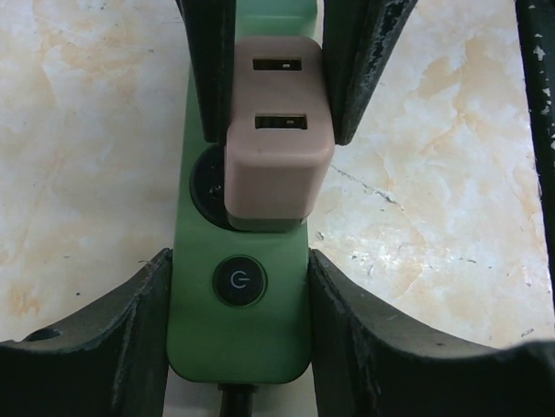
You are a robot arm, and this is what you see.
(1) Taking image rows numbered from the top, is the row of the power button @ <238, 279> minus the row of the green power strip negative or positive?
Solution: negative
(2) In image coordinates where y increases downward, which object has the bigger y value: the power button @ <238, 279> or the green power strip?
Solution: the green power strip
